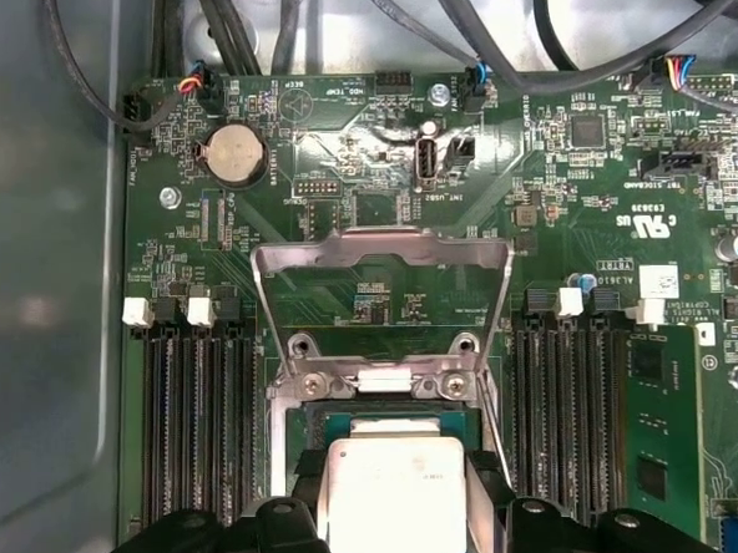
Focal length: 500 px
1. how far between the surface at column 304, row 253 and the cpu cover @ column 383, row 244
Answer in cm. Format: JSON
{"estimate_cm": 3}
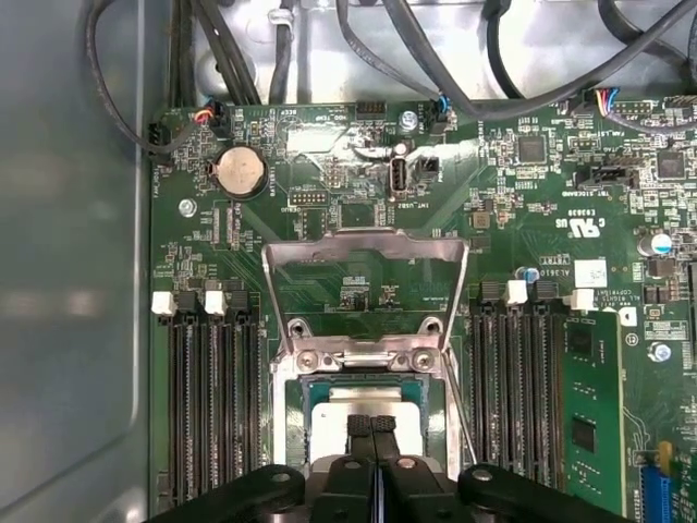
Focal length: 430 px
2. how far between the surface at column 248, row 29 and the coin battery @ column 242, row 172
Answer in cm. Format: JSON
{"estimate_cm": 8}
